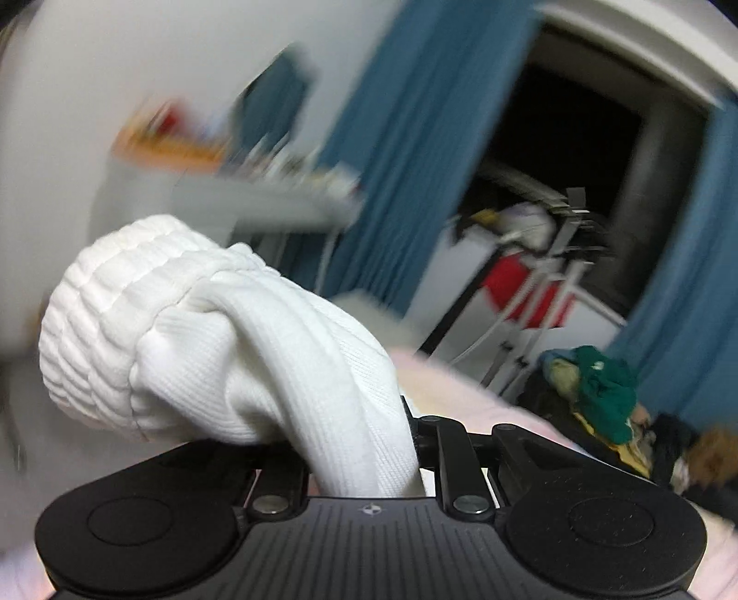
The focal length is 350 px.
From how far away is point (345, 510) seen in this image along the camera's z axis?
6.2 cm

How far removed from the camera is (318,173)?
1586mm

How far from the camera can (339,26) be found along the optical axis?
1.237 metres

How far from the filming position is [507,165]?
173.1cm

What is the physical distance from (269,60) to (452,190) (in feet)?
3.514

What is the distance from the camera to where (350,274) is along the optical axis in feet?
6.197

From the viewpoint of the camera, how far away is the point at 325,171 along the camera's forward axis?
5.319ft

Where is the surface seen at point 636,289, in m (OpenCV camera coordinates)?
(1.420, -0.179, 1.453)

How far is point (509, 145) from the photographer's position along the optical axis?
1671 millimetres

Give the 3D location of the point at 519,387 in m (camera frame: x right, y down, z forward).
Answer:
(0.729, 0.322, 1.581)

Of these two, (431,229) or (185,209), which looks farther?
(431,229)

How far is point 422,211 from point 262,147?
0.845m

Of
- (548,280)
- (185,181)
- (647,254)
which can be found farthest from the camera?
(647,254)

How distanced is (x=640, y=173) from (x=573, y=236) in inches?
37.48

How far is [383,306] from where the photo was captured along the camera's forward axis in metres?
1.855

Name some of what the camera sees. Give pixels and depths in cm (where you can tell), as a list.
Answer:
- drying rack (544, 286): 119.7 cm
- white garment (222, 351)

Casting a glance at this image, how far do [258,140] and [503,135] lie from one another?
4.352 feet

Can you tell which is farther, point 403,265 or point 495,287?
point 403,265
